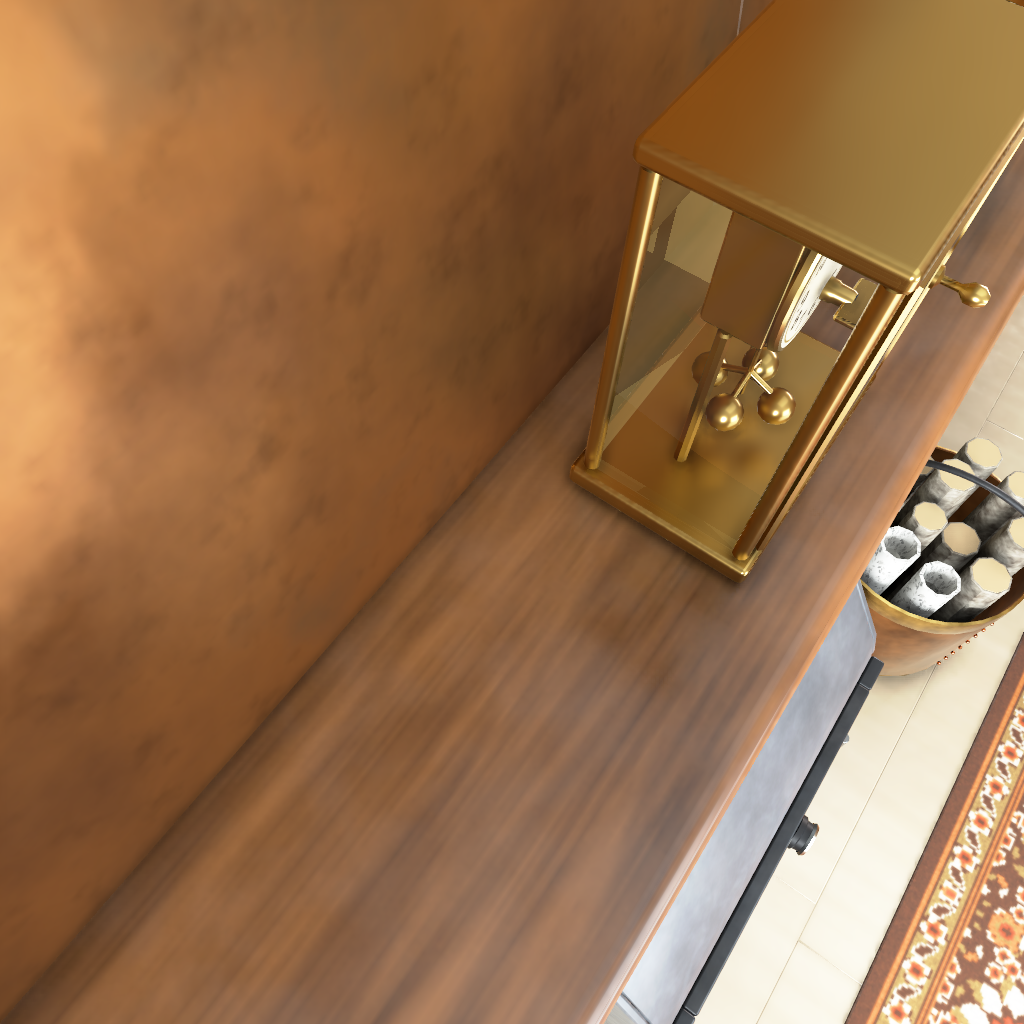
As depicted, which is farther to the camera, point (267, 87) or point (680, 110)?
point (680, 110)

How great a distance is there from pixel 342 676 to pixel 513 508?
13.9 centimetres

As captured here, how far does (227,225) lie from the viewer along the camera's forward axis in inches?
11.42

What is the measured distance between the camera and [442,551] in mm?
515

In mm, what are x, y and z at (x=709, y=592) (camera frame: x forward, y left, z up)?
(508, -112, -46)

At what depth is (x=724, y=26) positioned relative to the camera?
1.751 ft

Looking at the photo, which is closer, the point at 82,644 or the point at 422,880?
the point at 82,644

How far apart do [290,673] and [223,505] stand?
13.8 cm

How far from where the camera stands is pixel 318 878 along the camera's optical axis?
428 mm

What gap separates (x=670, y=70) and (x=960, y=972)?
161.9cm

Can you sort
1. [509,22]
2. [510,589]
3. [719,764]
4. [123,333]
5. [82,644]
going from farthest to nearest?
[510,589], [719,764], [509,22], [82,644], [123,333]

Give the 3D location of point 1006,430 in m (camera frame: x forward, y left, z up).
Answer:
(2.104, -1.165, 0.192)

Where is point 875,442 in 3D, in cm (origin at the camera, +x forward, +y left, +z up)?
(56.2, -22.9, 4.4)

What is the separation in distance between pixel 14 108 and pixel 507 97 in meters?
0.222

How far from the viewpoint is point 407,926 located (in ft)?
1.376

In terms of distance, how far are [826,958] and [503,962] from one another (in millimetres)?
1379

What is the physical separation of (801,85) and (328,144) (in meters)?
0.183

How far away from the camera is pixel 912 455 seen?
0.560m

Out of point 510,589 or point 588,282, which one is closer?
point 510,589

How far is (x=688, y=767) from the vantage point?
460mm

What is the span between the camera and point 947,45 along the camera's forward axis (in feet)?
1.184

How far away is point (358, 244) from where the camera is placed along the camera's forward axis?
0.350 meters

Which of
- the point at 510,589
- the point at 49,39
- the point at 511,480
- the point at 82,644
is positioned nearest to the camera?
the point at 49,39
